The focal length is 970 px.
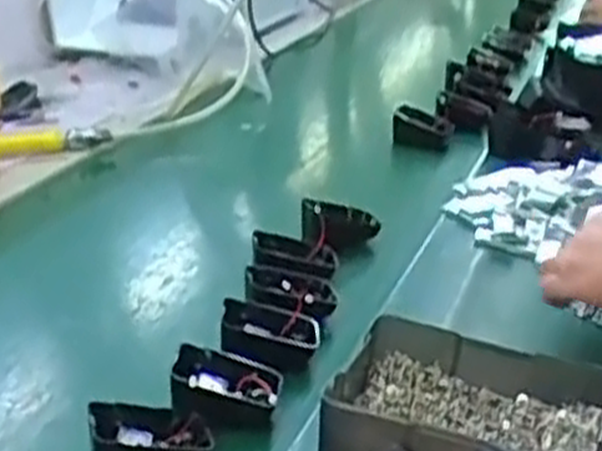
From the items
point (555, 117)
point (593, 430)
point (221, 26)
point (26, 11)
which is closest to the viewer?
point (593, 430)

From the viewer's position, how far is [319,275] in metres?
0.77

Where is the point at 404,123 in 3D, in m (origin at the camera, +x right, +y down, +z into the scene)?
(0.124, -0.122, 1.170)

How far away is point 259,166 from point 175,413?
30.49 inches

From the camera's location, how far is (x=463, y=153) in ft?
3.76

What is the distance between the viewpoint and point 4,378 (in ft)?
2.18

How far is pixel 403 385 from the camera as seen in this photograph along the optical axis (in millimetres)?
623

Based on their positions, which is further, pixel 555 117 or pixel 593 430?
pixel 555 117

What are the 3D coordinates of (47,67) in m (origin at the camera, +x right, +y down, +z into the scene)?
(-0.374, -0.233, 1.454)

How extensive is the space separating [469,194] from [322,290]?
0.878 feet

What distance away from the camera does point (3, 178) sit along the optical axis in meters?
1.07

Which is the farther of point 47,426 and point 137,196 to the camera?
point 137,196

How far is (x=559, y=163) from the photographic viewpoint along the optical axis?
3.186 feet

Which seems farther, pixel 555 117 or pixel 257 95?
pixel 257 95

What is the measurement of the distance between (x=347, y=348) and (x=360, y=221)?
0.382ft

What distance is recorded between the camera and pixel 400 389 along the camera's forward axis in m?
0.62

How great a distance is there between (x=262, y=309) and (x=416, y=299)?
216 mm

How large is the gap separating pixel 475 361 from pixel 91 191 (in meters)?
0.66

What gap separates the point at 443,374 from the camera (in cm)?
63.0

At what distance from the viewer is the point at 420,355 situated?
0.64 m

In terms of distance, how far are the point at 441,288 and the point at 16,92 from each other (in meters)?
0.61

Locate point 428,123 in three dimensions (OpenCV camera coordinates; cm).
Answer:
(15.2, -12.1, 116.4)

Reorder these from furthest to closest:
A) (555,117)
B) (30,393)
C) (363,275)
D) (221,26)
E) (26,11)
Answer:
(26,11) > (221,26) > (555,117) > (363,275) > (30,393)
